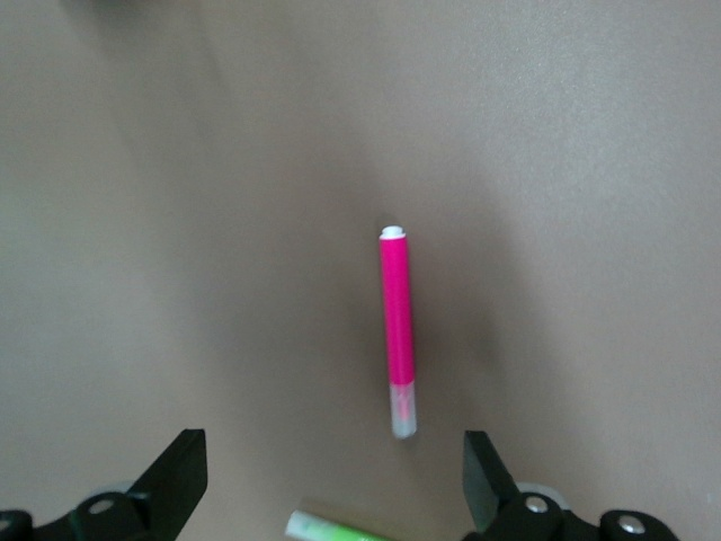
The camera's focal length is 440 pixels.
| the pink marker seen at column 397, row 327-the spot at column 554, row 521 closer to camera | The spot at column 554, row 521 |
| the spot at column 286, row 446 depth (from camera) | 311 mm |
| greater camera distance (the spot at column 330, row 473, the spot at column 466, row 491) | The spot at column 330, row 473 |
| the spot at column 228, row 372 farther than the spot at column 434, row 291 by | 54 mm |
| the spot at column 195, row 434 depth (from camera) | 145 mm |
